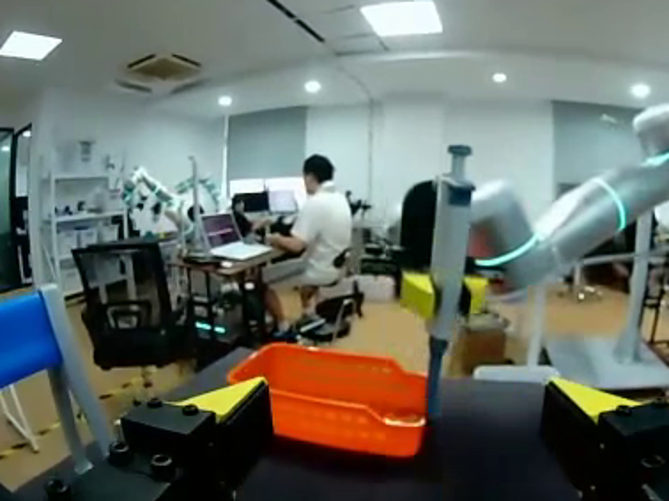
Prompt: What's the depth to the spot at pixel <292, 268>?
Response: Around 2.69 metres

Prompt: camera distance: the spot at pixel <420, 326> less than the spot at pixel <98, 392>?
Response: Nope

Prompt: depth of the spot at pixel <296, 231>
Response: Around 2.51 metres

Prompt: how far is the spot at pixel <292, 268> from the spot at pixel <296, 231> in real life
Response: Around 0.31 metres

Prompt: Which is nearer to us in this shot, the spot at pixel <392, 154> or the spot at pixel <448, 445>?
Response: The spot at pixel <448, 445>

